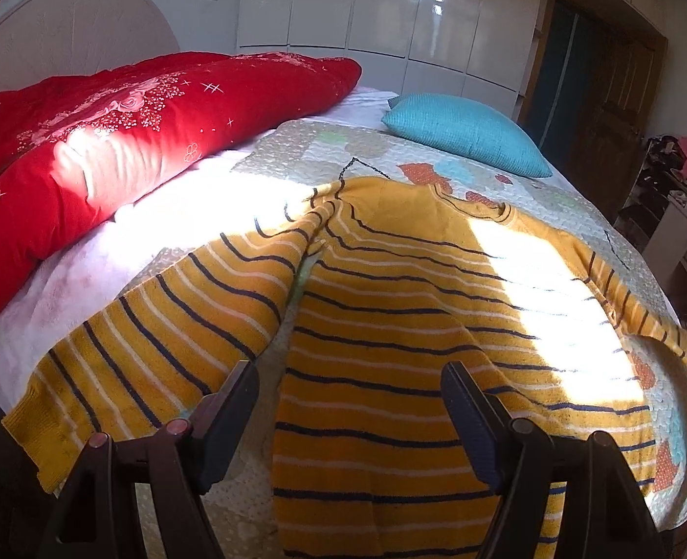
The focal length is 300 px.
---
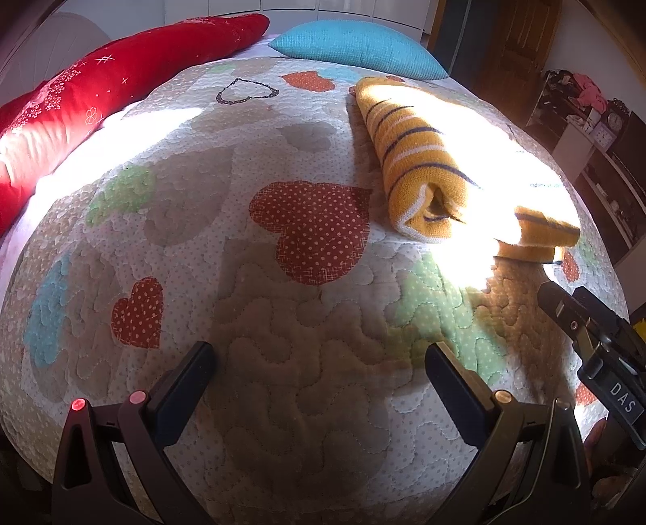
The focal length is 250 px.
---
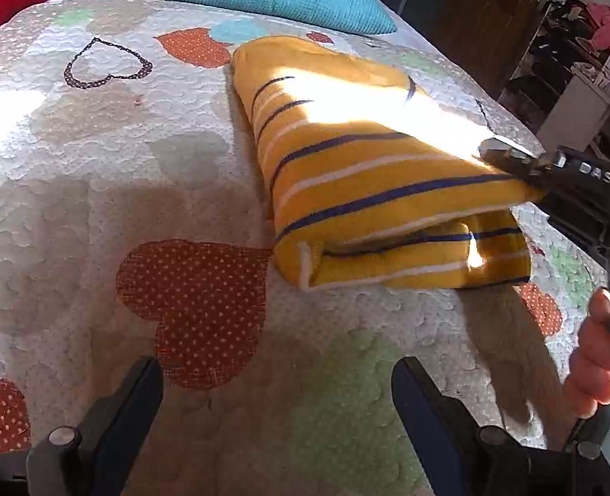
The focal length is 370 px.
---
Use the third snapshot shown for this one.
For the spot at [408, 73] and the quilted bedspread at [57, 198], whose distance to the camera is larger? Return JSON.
{"value": "spot at [408, 73]"}
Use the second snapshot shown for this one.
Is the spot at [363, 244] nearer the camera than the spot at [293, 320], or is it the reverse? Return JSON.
{"value": "spot at [293, 320]"}
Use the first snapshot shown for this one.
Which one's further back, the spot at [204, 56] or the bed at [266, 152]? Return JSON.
{"value": "spot at [204, 56]"}
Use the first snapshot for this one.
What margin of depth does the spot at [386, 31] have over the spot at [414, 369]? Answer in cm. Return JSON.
{"value_cm": 130.6}
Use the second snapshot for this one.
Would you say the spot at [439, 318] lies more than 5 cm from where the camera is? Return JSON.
{"value": true}
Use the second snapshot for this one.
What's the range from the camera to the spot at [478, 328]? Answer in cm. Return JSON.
{"value_cm": 13.1}
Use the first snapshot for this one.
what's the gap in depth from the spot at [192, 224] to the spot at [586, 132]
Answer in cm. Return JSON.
{"value_cm": 171.0}
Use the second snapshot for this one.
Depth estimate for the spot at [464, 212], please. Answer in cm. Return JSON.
{"value_cm": 13.0}
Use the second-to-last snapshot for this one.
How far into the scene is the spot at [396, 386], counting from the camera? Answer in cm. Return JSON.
{"value_cm": 11.1}
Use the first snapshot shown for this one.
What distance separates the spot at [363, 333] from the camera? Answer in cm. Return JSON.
{"value_cm": 24.2}
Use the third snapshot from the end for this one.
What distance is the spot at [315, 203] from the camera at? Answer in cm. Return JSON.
{"value_cm": 37.3}
